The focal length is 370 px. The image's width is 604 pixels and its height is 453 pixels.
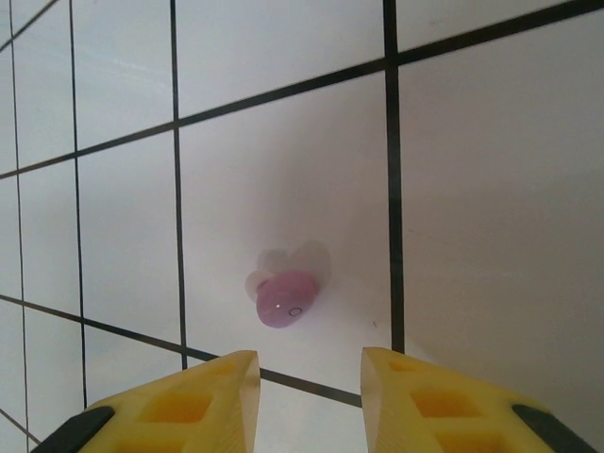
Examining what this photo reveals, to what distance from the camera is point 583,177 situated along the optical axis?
8.0 cm

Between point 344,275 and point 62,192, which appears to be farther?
point 62,192

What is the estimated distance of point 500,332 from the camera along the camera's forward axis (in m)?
0.090

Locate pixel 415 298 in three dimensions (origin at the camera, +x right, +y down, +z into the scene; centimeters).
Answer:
(3.1, 1.9, 10.3)

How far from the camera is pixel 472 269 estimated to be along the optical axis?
0.308 feet

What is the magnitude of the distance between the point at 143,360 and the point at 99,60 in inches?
6.38

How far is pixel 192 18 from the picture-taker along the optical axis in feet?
0.508

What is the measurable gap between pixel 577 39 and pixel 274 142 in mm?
87

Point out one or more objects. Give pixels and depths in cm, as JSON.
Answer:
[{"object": "loose earbud", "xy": [286, 300], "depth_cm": 11.8}, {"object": "desk", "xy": [491, 189], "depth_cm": 9.1}]

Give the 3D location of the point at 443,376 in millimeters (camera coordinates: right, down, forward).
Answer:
(28, 29, 73)

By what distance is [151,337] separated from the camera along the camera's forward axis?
0.180 m

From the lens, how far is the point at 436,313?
0.099 metres

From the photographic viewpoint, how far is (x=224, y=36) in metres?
0.144

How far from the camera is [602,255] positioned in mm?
78

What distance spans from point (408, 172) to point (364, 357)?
0.166ft

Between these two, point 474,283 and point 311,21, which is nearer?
point 474,283

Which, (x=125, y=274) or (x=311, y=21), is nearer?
(x=311, y=21)

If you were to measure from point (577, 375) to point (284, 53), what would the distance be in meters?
0.123
